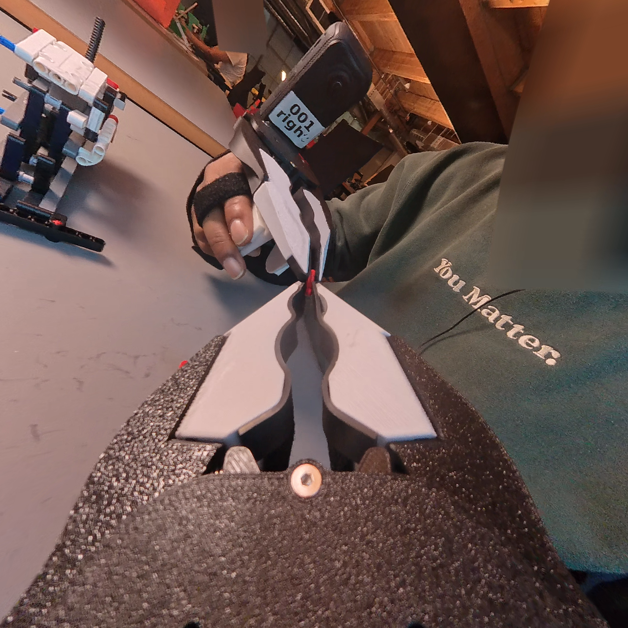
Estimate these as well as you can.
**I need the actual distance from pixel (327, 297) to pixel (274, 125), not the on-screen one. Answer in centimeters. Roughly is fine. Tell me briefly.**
The distance separating pixel (327, 297) and pixel (274, 125) is roughly 19 cm.

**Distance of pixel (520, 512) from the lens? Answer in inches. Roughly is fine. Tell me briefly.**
The distance from the camera to pixel (520, 512) is 2 in.

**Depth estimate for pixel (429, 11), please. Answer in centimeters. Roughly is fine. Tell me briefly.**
Looking through the camera, pixel (429, 11) is about 308 cm away.

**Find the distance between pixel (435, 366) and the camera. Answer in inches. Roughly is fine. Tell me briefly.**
Pixel (435, 366) sits 10 in from the camera.

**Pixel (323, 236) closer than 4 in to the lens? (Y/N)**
N

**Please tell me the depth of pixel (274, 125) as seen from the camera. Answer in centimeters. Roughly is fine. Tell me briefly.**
Seen from the camera, pixel (274, 125) lies at a depth of 23 cm.

